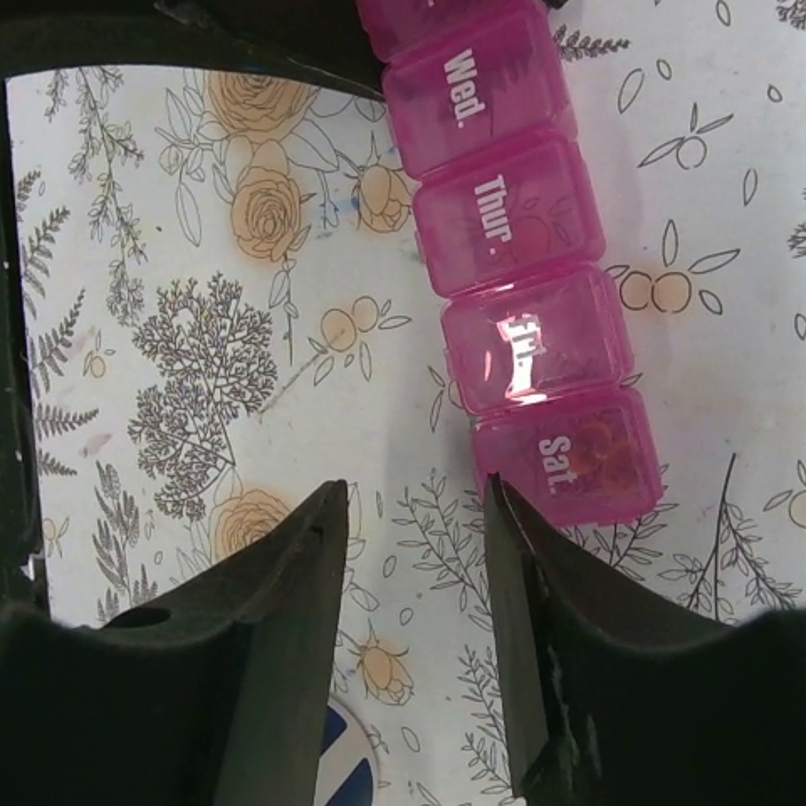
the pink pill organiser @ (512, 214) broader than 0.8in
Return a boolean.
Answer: true
